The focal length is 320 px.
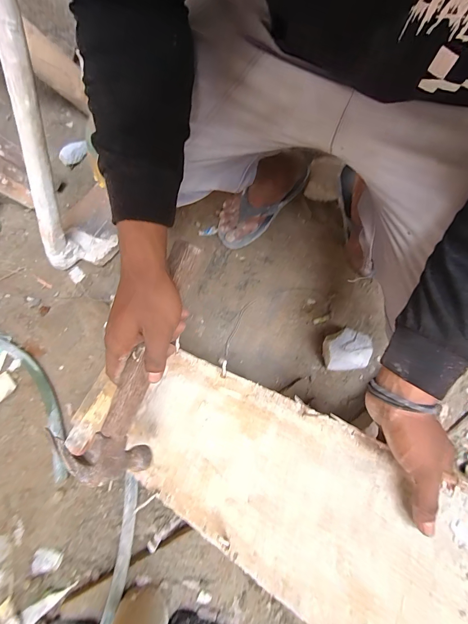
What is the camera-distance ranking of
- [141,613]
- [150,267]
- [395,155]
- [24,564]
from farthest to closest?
[24,564], [141,613], [395,155], [150,267]

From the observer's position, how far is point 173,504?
433mm

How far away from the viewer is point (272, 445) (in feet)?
1.369

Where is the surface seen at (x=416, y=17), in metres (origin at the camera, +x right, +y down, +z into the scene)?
(0.107, -0.173, 0.185)

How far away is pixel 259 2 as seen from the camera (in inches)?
12.98

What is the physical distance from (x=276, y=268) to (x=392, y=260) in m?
0.351

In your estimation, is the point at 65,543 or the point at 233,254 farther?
the point at 233,254

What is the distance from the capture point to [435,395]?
0.311 meters

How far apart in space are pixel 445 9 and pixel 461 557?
1.420 feet

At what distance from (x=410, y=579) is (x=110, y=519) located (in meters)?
0.467

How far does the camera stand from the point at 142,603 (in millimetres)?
467

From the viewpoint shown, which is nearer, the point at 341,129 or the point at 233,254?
the point at 341,129

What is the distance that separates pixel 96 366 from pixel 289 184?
571 mm

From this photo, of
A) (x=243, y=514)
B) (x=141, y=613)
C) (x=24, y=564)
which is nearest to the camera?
(x=243, y=514)

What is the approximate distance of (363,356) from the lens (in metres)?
0.646

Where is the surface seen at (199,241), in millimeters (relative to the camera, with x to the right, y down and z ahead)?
(-83, -168, 759)

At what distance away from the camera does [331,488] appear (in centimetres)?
36.9

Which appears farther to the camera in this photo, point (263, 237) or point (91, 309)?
point (263, 237)

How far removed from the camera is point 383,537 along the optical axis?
13.05 inches

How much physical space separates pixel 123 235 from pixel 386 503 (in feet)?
1.294

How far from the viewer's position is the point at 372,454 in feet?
1.211

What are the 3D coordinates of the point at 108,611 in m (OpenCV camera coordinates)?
(-0.194, 0.461, 0.486)

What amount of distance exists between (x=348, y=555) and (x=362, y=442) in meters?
0.116
